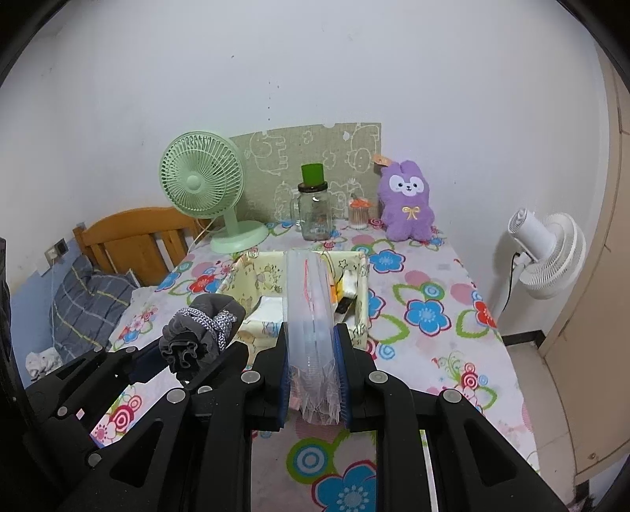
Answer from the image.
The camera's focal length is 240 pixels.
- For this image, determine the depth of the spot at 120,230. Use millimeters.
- Somewhere near 807 mm.
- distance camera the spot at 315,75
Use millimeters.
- It's roughly 489 mm from the lens.
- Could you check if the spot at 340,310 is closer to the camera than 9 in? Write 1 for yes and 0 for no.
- 0
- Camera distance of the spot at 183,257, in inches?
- Around 33.1 in.
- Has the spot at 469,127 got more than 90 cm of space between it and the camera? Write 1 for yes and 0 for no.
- 0
